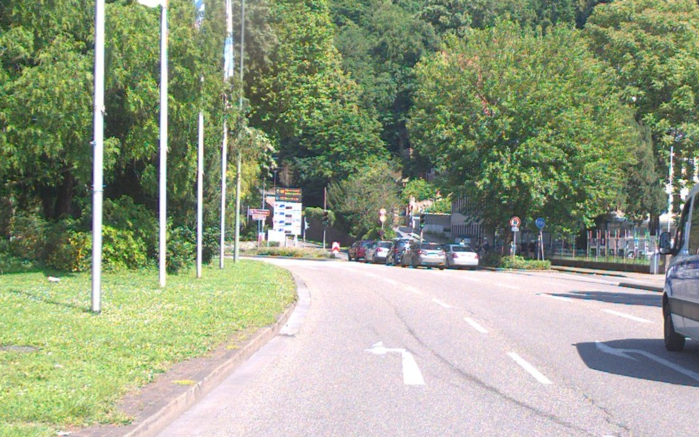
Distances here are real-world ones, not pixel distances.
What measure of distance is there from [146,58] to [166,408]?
19.8m

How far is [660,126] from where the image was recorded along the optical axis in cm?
7122

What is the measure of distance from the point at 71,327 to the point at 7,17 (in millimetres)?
17497

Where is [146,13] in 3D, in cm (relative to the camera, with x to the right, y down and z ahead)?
(-527, -510, 2654)

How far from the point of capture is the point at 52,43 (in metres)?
29.7

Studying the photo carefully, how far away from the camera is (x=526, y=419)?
27.6ft

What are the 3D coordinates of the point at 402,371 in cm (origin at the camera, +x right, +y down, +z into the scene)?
(63, 170, 1152)

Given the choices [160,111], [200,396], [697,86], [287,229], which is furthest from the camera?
[287,229]

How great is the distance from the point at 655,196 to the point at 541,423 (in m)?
67.2

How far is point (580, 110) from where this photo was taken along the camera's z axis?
2330 inches

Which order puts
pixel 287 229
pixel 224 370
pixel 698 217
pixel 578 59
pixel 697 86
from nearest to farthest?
pixel 224 370, pixel 698 217, pixel 578 59, pixel 697 86, pixel 287 229

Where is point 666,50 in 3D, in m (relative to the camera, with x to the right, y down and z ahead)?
(24.00, -12.11, 73.73)

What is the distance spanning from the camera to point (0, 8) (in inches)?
1039

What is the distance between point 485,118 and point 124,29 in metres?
35.6

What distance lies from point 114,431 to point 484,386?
14.4 feet

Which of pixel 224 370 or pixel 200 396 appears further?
pixel 224 370

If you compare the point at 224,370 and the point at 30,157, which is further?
the point at 30,157

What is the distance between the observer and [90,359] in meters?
10.8

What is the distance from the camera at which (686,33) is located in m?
72.4

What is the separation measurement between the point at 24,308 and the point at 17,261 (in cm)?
1364

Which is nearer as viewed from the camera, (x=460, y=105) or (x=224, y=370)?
(x=224, y=370)

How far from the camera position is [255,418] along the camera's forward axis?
865cm

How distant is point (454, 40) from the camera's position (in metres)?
62.9
